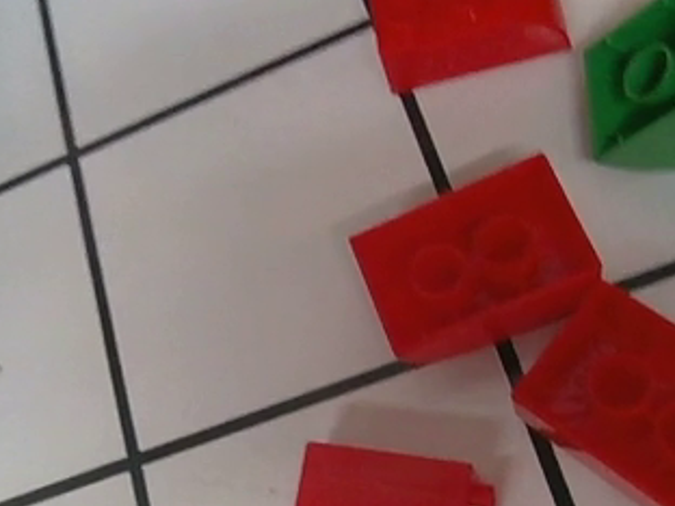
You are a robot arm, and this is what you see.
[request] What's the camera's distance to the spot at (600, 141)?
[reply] 21.1 cm
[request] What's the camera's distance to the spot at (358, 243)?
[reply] 20.2 cm
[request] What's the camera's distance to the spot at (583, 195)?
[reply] 21.7 cm
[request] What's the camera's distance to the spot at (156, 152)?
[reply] 25.6 cm
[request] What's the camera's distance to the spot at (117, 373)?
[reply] 23.1 cm
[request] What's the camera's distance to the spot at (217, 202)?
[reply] 24.4 cm
